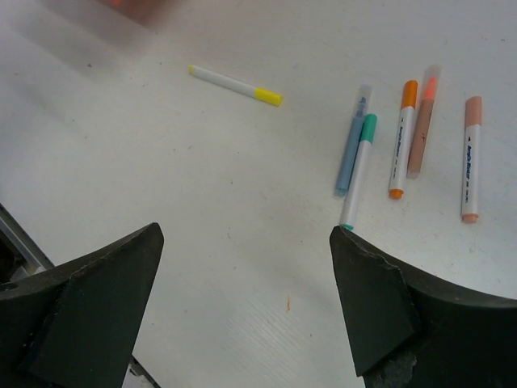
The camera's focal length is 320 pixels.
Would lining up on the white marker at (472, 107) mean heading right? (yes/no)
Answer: yes
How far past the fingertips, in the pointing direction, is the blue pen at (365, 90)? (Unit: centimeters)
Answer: about 21.7 centimetres
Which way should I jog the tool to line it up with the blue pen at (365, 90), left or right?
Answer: right
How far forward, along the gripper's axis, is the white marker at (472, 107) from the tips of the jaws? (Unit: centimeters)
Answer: about 17.7 centimetres
